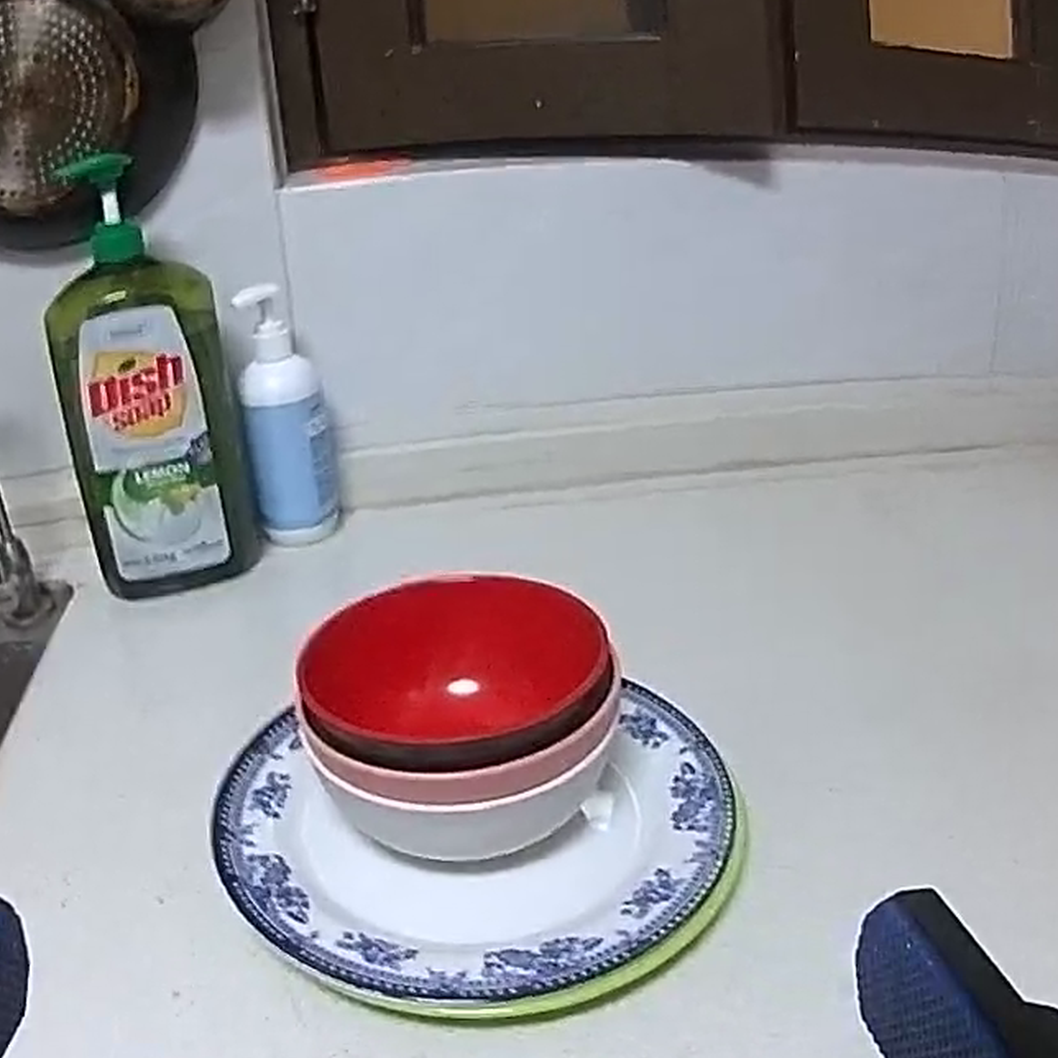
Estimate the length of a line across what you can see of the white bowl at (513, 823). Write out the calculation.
Real size ~ 9.0 cm
Edges: (339, 811), (585, 801)
Size in pixels = sqrt((585 - 339)**2 + (811 - 801)**2) = 246 px
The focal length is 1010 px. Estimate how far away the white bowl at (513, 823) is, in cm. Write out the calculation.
Distance from the camera = focal length * real size / size in pixels = 1010 * 9.0 / 246 = 37.0 cm
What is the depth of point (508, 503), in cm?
72.3
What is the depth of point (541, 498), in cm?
72.5
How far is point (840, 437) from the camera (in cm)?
74.6
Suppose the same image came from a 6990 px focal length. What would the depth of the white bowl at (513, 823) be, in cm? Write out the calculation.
Distance from the camera = focal length * real size / size in pixels = 6990 * 9.0 / 246 = 255.7 cm
